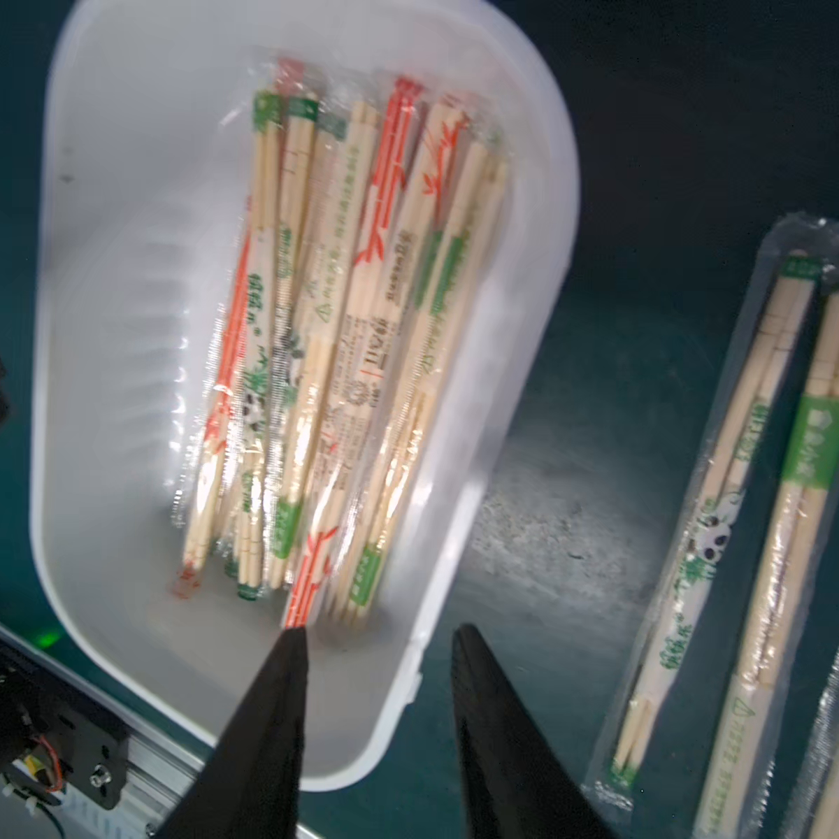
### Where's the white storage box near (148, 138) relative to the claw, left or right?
I'd say left.

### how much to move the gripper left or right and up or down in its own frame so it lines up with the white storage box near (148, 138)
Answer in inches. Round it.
You'd move 3in left and 4in up.

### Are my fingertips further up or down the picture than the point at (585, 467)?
In the picture, the fingertips appear further down.

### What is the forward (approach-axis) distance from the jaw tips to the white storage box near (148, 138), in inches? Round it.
It's 5in.

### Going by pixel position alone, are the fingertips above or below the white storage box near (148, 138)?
The fingertips appear below the white storage box near (148, 138) in the picture.

